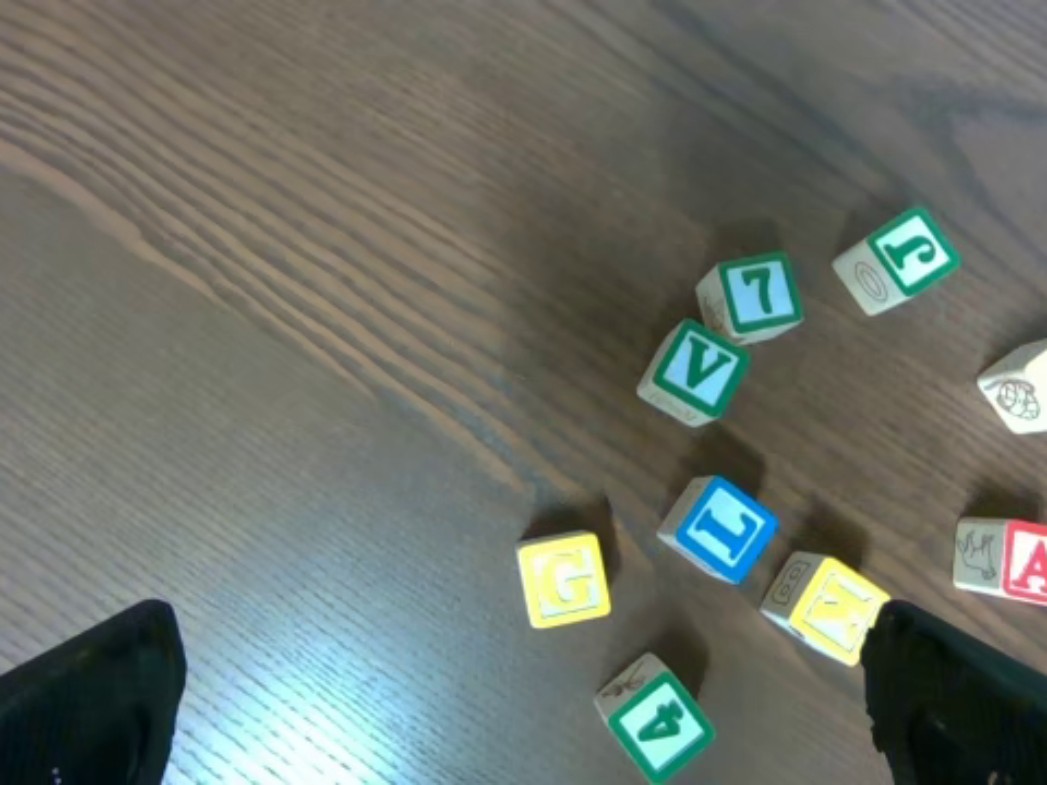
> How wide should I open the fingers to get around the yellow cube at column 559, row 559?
The yellow cube at column 559, row 559: about 1.2 in.
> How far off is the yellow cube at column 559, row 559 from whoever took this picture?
Roughly 10.3 in from the viewpoint.
